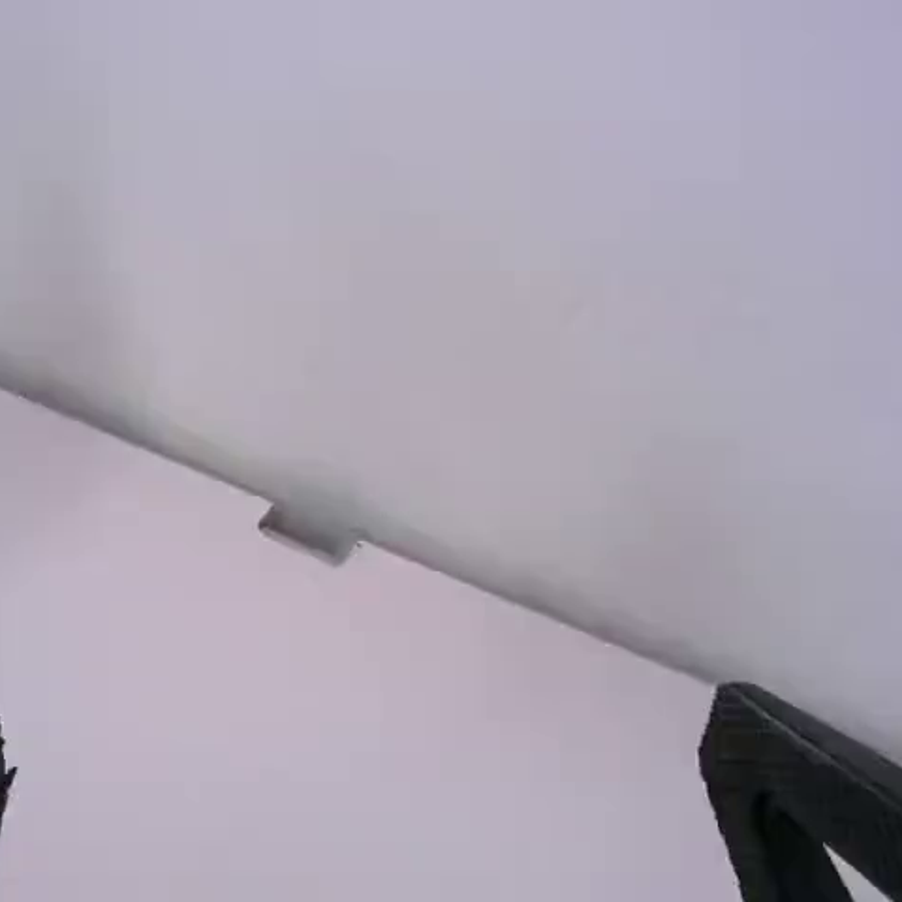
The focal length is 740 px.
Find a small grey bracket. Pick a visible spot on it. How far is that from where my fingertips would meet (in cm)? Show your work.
Where the fingertips would meet: pixel (357, 730), depth ≈ 9.5 cm
Small grey bracket: pixel (331, 544), depth ≈ 51.1 cm
Forward = object depth − fingertip depth = 51.1 − 9.5 = 41.6 cm
Right of the fingertips ≈ -1.5 cm
Down from the fingertips ≈ 2.3 cm
Total distance = √(forward² + right² + down²) = √(41.6² + (-1.5)² + 2.3²) = 41.7 cm
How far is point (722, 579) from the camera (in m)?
0.442
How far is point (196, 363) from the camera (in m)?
0.519
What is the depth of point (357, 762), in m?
0.390
